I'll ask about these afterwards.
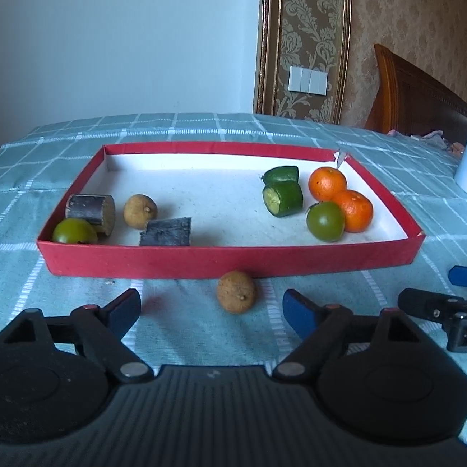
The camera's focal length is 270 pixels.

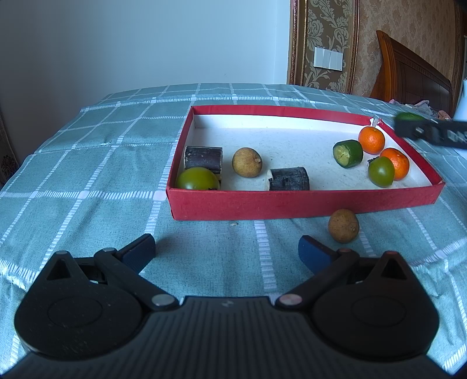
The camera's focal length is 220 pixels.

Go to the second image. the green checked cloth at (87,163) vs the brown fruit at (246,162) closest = the brown fruit
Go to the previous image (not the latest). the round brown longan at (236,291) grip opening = 2.4cm
